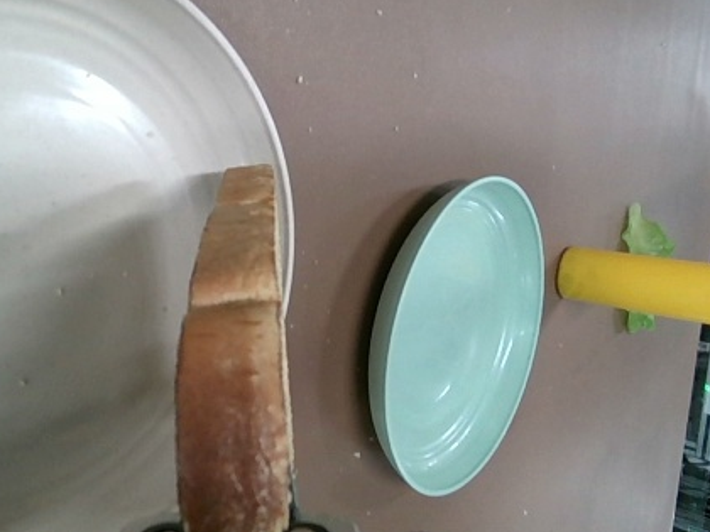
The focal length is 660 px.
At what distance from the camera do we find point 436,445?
432 mm

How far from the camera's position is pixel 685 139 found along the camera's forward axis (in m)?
0.92

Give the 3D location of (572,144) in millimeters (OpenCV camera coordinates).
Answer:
(185, -105, 579)

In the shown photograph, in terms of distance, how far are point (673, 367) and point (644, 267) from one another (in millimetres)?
601

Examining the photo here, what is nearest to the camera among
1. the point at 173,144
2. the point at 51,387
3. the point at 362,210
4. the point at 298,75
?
the point at 51,387

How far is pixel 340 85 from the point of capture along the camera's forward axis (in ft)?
1.03

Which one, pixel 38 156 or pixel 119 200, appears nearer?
pixel 38 156

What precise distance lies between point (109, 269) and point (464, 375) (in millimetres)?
296

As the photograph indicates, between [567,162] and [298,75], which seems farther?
[567,162]

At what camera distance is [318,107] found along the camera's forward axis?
1.001 ft

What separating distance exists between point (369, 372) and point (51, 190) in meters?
0.21

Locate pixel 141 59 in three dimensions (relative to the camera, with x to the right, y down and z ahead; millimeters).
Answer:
(-72, -70, 213)

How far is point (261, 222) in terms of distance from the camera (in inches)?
6.53

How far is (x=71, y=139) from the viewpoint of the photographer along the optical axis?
0.20 metres

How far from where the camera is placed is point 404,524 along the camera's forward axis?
0.44m

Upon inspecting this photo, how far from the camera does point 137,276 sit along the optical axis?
228 mm

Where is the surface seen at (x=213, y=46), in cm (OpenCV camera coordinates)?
(-5.2, -8.0, 23.2)

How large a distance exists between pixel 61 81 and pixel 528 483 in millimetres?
554

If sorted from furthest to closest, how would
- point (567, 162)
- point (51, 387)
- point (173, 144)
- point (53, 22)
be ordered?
point (567, 162) → point (173, 144) → point (51, 387) → point (53, 22)

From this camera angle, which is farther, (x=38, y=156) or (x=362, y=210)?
(x=362, y=210)

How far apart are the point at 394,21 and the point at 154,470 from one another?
24.9cm

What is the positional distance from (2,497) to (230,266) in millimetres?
129

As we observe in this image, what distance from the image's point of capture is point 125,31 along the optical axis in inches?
8.10
